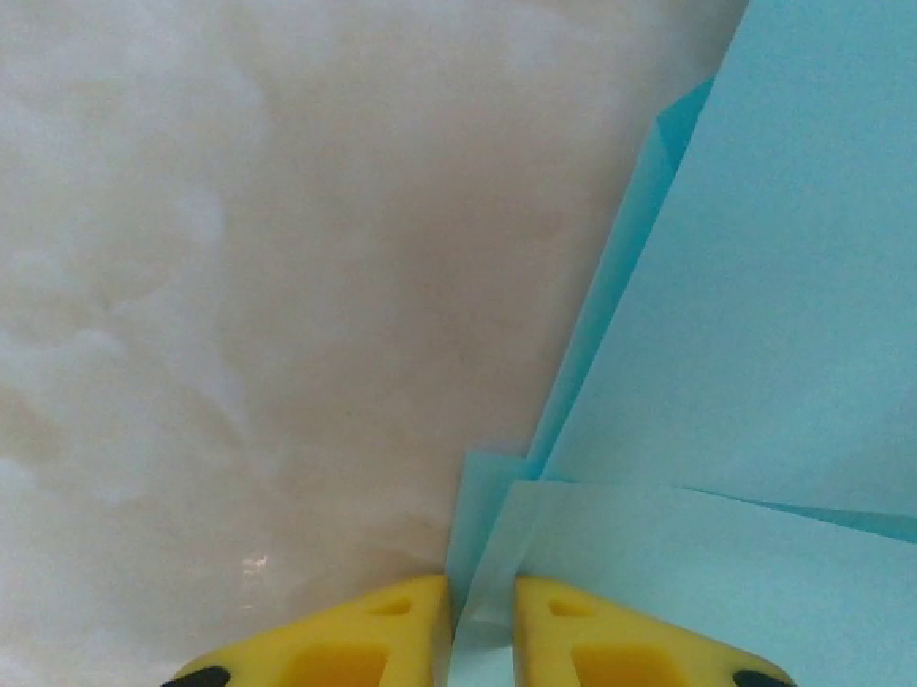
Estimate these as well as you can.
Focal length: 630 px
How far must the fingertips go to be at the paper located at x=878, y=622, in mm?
66 mm.
